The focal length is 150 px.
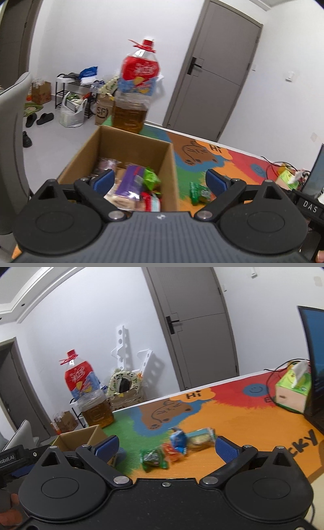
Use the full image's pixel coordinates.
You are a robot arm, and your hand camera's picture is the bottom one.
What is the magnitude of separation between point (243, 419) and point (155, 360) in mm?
1665

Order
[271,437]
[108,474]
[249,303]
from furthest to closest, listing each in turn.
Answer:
[249,303], [271,437], [108,474]

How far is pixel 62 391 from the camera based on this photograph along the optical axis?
2.071m

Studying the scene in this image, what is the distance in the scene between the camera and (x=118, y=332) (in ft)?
5.473

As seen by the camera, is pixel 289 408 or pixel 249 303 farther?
pixel 249 303

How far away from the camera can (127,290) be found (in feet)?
4.792

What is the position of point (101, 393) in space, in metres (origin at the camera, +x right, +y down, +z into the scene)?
(-0.223, -0.026, 0.483)

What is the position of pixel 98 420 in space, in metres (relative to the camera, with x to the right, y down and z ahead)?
(-0.238, 0.068, 0.487)

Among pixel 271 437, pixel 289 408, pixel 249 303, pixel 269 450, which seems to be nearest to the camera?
pixel 269 450

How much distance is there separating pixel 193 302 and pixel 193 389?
1512 mm

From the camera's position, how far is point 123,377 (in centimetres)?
163.6

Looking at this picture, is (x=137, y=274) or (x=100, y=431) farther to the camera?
(x=137, y=274)

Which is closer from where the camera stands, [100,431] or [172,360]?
[100,431]

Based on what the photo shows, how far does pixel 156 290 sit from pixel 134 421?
1.707m

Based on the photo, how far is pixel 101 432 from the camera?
307 millimetres

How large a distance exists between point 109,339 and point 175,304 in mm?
954

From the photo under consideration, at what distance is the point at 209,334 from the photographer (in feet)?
5.612

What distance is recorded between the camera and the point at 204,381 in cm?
199.4

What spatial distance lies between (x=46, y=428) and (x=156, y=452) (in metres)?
3.011

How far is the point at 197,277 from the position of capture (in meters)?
1.364

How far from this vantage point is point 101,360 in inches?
73.40

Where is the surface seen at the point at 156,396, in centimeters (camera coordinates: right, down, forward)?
(-14.1, -5.9, 209.6)

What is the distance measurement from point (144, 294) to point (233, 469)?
197.2 centimetres
